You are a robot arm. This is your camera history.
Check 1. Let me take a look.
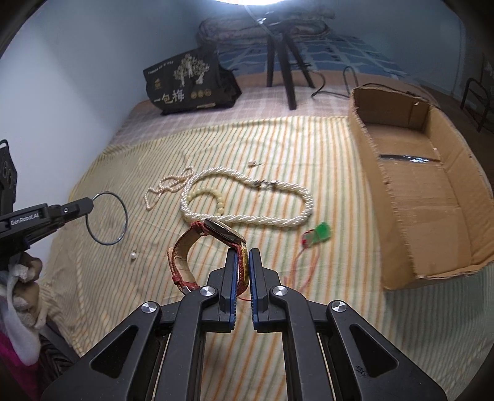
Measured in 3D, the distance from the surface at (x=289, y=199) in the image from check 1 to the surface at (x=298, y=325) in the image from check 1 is 16.7 centimetres.
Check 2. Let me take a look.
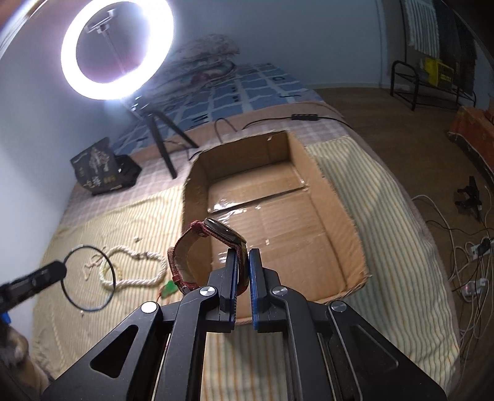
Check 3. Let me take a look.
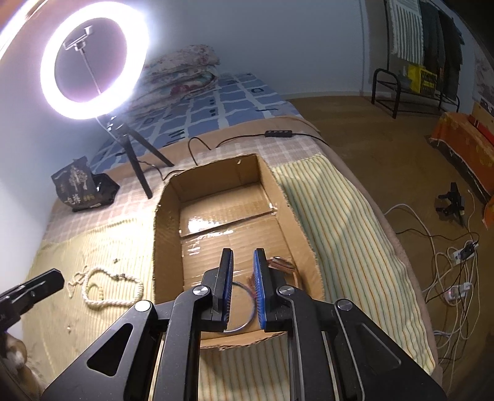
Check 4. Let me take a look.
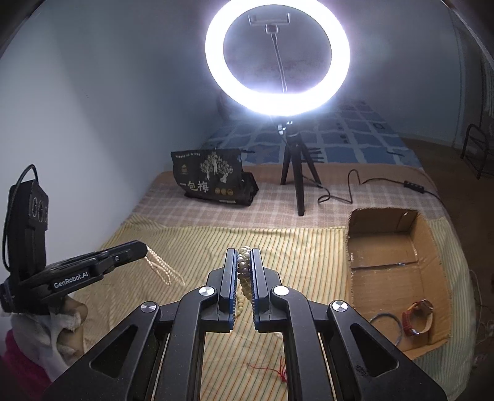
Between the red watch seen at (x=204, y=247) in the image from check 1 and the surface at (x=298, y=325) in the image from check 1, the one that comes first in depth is the surface at (x=298, y=325) in the image from check 1.
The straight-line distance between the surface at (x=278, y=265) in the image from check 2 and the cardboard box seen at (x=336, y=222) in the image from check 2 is 8.5 centimetres.
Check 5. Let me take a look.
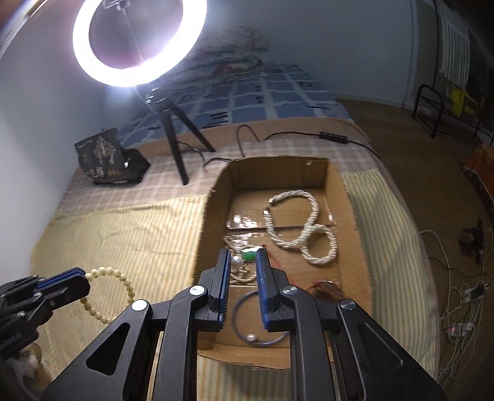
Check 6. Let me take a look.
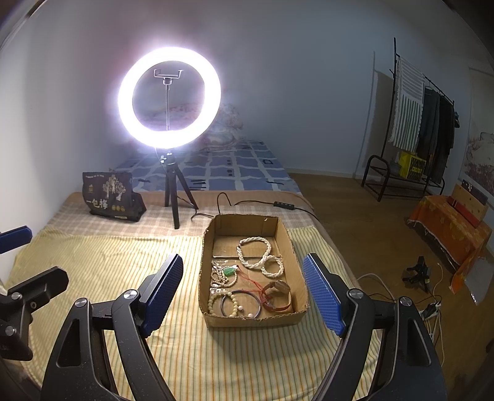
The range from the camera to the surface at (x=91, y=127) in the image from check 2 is 66.9 centimetres.
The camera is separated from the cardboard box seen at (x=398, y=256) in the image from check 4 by 25.8 centimetres.
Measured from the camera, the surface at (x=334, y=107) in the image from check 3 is 127.6 centimetres away.
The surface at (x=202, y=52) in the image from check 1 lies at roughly 28.5 centimetres from the camera.
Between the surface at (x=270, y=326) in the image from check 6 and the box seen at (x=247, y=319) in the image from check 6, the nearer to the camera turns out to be the box seen at (x=247, y=319) in the image from check 6.
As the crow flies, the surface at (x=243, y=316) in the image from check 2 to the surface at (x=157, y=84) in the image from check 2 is 119.1 centimetres.
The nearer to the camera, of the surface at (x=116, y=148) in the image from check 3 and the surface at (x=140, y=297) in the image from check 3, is the surface at (x=140, y=297) in the image from check 3.
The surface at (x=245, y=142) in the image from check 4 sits 82.3 centimetres from the camera.
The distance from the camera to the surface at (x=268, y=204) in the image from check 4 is 46.6 centimetres.
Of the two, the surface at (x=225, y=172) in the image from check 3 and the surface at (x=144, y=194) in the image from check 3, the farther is the surface at (x=144, y=194) in the image from check 3.
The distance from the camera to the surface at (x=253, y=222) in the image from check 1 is 20.5 centimetres.
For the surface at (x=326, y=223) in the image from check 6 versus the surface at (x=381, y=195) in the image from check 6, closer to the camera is the surface at (x=326, y=223) in the image from check 6.
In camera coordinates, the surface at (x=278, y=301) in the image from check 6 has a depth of 31.6 centimetres.
